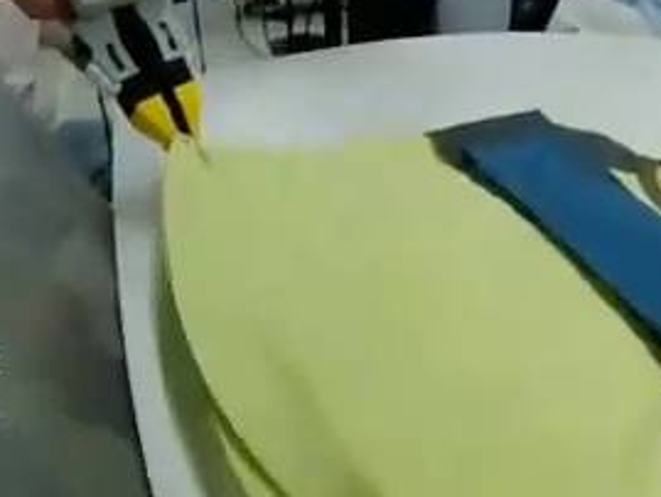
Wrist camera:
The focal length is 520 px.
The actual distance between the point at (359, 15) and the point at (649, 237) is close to 108.0 in.
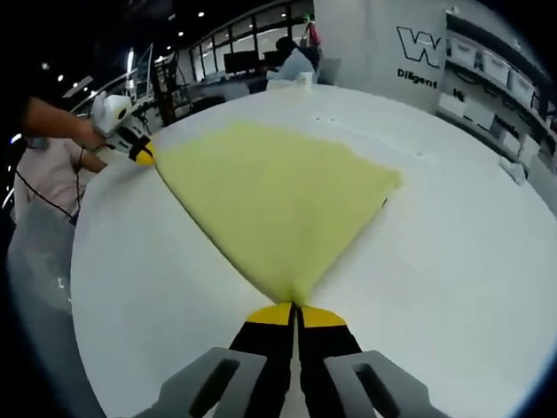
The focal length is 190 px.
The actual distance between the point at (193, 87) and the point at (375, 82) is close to 167.3 in.
